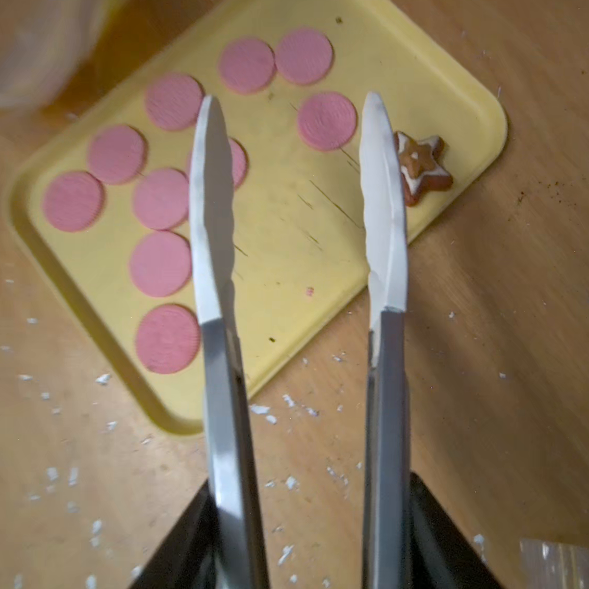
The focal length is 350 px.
The gap between the jaw tips and the brown star-shaped biscuit is about 20cm.
The arm's lateral step to align the jaws with the limp bag at (576, 577) is 15cm to the right.
The alignment correction needed for the yellow tray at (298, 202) in the end effector's frame is 1cm to the left and 3cm up.
From where the picture was taken, the yellow tray is about 25cm away.
